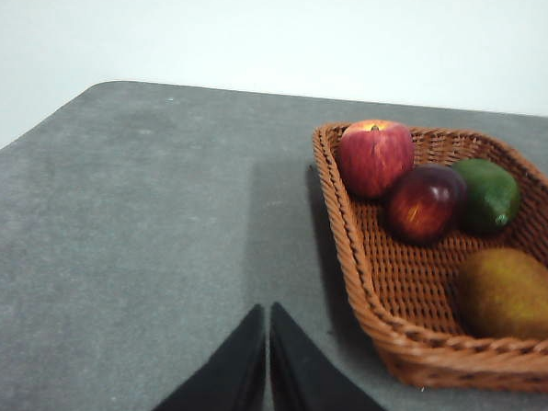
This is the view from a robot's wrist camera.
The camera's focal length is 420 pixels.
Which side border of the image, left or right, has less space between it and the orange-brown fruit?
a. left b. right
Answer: b
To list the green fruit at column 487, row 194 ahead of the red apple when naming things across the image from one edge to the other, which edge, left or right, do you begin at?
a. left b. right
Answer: b
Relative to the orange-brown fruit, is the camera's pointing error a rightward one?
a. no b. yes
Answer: a
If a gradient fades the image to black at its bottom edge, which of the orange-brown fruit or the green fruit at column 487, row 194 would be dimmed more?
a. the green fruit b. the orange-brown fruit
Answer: b
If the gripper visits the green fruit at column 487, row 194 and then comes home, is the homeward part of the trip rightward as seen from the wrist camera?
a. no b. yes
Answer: a
